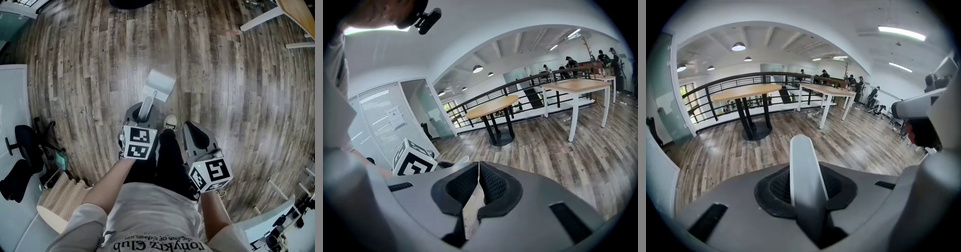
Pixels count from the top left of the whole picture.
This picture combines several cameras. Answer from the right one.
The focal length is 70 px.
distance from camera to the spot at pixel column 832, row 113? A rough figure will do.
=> 7 ft
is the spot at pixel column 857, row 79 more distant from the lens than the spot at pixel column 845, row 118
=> Yes
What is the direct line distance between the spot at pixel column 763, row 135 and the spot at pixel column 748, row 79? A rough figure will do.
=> 21 ft
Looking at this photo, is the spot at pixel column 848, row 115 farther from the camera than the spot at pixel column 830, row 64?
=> No
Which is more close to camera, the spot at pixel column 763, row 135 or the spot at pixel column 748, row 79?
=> The spot at pixel column 763, row 135
